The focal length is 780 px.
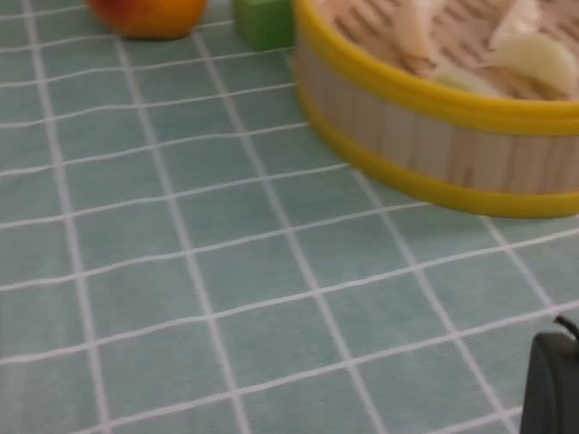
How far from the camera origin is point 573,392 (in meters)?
0.096

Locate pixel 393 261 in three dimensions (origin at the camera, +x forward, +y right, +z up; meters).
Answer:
(0.361, 0.048, -0.021)

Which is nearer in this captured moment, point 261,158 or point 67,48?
point 261,158

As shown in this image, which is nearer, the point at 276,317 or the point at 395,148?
the point at 276,317

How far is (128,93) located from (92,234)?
11.5 cm

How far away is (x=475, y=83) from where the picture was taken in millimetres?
404

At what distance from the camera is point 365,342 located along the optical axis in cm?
32.7

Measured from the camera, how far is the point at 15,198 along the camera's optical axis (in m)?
0.387

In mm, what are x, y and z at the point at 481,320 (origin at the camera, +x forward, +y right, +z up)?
(337, 83, -45)

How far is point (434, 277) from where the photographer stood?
354 millimetres

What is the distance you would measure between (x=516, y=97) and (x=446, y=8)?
0.339 ft

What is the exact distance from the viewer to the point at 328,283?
35.1 cm

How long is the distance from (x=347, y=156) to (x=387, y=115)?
0.047 m

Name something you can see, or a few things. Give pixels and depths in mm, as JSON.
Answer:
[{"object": "steamer", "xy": [494, 150], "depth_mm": 354}]

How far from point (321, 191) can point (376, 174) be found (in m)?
0.029

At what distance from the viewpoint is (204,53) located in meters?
0.487

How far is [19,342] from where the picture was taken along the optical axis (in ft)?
1.064
